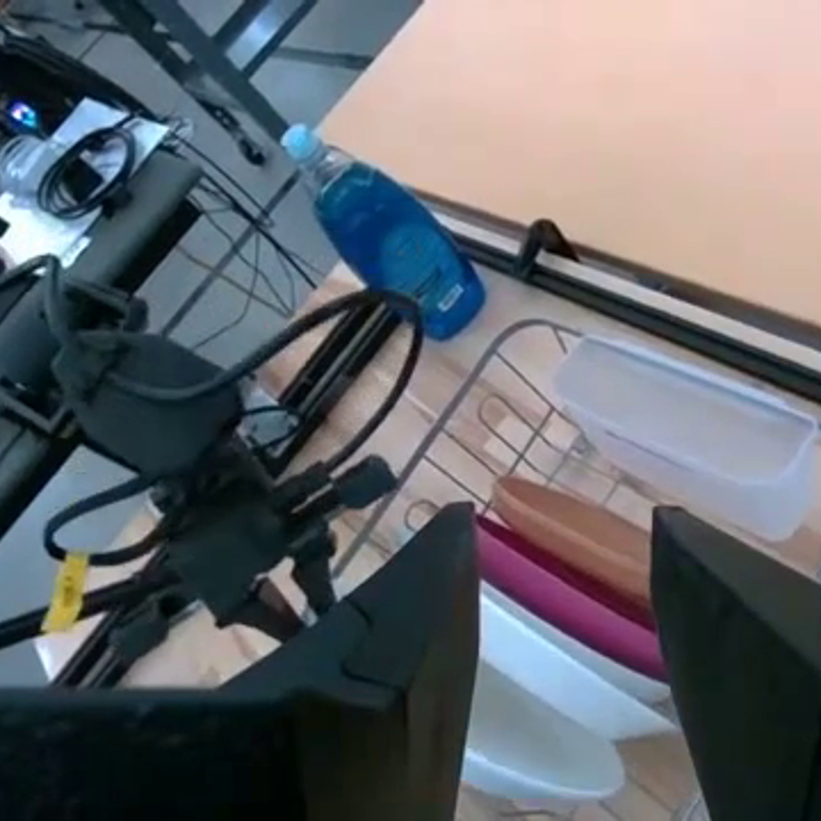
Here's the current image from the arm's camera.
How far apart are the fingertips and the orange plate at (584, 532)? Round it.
Close to 39cm.
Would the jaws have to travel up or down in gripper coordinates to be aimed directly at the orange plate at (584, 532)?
You'd move down.
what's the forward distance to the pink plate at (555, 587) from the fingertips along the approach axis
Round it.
29cm.
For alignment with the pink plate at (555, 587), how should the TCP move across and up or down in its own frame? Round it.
It's 2cm right and 20cm down.
